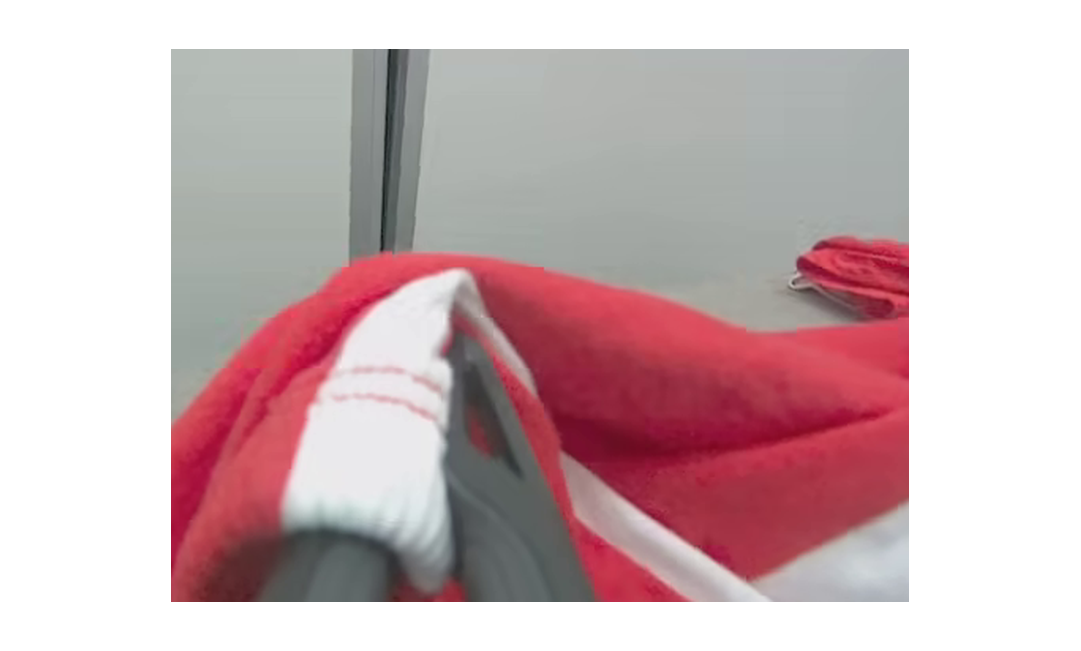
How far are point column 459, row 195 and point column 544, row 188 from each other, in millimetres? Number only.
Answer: 88
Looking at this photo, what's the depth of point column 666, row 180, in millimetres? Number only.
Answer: 811
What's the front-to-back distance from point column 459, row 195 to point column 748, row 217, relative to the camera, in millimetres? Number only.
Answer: 175
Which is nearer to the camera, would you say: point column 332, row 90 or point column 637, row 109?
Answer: point column 332, row 90
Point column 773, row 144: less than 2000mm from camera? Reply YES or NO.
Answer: YES
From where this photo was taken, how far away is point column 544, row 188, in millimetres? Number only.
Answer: 751
